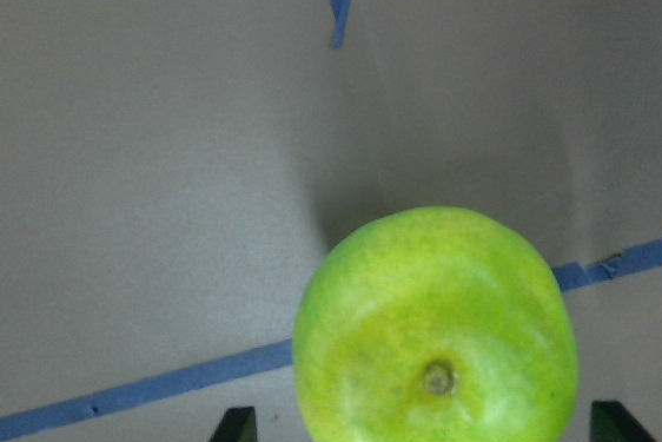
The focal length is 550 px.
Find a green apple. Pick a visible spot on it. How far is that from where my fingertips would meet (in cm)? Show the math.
Where the fingertips would meet: pixel (419, 416), depth ≈ 16.0 cm
Green apple: pixel (436, 363), depth ≈ 13.7 cm
Ahead = object depth - fingertip depth = 13.7 - 16.0 = -2.3 cm
Right of the fingertips ≈ 0.2 cm
Down from the fingertips ≈ -2.2 cm
Total distance = √(ahead² + right² + down²) = √((-2.3)² + 0.2² + (-2.2)²) = 3.2 cm
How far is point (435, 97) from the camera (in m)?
0.182
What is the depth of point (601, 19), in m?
0.175
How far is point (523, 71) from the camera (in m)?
0.180
